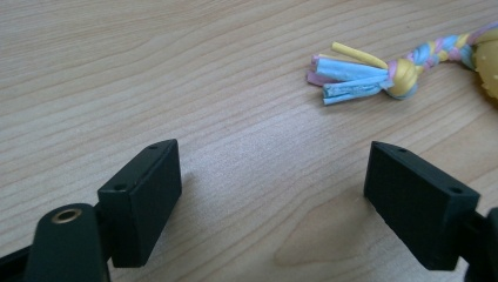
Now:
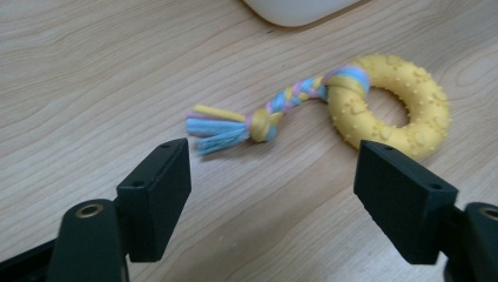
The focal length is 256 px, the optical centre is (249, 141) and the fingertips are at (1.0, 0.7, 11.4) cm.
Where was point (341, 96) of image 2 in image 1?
out of view
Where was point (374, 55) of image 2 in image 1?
out of view
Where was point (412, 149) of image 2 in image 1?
out of view
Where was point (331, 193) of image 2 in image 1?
[489, 166]
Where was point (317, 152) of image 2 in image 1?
[463, 118]
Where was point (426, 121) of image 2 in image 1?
out of view
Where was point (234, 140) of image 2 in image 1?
[373, 88]
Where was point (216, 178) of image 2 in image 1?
[344, 132]
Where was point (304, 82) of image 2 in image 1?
[447, 39]
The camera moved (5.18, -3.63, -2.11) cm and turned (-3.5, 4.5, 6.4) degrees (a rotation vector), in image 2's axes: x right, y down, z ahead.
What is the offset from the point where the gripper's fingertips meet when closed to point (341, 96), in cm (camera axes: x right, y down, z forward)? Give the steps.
In image 1: out of view, so can't triangulate
Depth ≈ 14.3 cm
Right of the camera = (x - centre x) × depth / focal length = (341 - 249) × 14.3 / 256 = 5.1 cm
Down from the camera = (y - centre y) × depth / focal length = (96 - 141) × 14.3 / 256 = -2.5 cm
Offset = (right, down, depth) - fingertips = (5.1, -2.5, 14.3) - (1.0, 0.7, 11.4) = (4.1, -3.2, 2.9) cm
Would the fingertips close on that exact spot? no
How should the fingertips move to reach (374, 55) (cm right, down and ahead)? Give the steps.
In image 1: out of view, so can't triangulate
Depth ≈ 15.8 cm
Right of the camera = (x - centre x) × depth / focal length = (374 - 249) × 15.8 / 256 = 7.7 cm
Down from the camera = (y - centre y) × depth / focal length = (55 - 141) × 15.8 / 256 = -5.3 cm
Offset = (right, down, depth) - fingertips = (7.7, -5.3, 15.8) - (1.0, 0.7, 11.4) = (6.7, -6.0, 4.4) cm
Would the fingertips close on that exact spot? no
